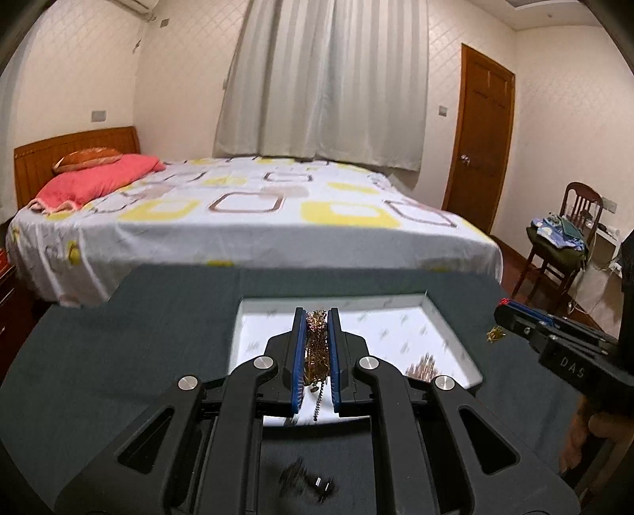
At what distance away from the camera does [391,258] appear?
23.19 inches

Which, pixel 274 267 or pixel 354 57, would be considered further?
pixel 354 57

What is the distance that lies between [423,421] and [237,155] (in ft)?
6.49

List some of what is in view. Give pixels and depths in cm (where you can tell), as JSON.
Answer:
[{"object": "gold chain necklace", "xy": [316, 349]}, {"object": "small gold charm", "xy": [495, 335], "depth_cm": 17.7}, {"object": "shallow white box", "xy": [398, 333], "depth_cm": 36.4}, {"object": "bed", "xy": [238, 214], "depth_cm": 61.3}, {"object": "dark green cloth", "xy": [119, 337], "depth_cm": 27.6}]

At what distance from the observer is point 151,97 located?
1402 millimetres

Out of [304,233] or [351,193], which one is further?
[351,193]

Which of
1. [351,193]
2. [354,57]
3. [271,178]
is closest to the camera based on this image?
[351,193]

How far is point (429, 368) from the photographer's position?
0.951 feet

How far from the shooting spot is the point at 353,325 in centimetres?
37.8

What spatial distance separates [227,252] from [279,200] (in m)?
0.28

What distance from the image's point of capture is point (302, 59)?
1.40m

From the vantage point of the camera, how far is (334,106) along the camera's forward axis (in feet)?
5.21

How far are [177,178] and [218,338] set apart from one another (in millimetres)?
1085

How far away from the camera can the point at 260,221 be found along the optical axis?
0.57 m

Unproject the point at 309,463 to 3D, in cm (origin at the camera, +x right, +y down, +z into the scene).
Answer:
(-0.8, 21.1, 18.2)

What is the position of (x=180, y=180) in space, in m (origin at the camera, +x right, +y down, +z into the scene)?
(-0.674, -0.374, 1.027)

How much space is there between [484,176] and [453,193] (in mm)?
450

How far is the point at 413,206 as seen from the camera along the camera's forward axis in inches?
33.32
